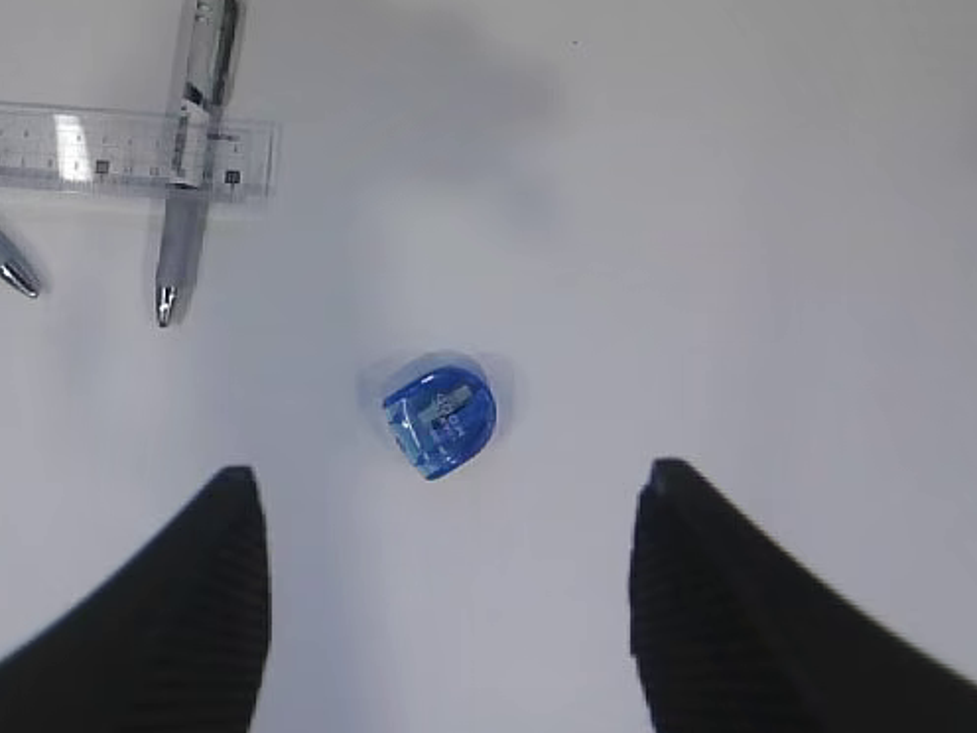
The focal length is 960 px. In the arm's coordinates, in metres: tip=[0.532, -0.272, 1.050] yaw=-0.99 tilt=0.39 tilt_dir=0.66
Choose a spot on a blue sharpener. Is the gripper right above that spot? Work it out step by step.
Blue sharpener: at (438, 418)
Where the gripper would land: (452, 327)
Gap right in the picture ≈ -0.005 m
Gap up in the picture ≈ -0.033 m
Picture right, in the arm's axes = (cos(yaw), sin(yaw)) = (cos(-0.99), sin(-0.99)) = (0.549, -0.836)
Picture up, in the arm's axes = (-sin(yaw), cos(yaw)) = (0.836, 0.549)
Move = gap right × picture right + gap up × picture up = -0.005 × (0.549, -0.836) + (-0.033) × (0.836, 0.549) = (-0.030, -0.014) m
Target = tip + move = (0.532, -0.272) + (-0.030, -0.014) = (0.502, -0.286) m
Length of the move = √((-0.030)² + (-0.014)²) = 0.033 m
Lined up (within 0.02 m)? 0.033 ≥ 0.02, so no
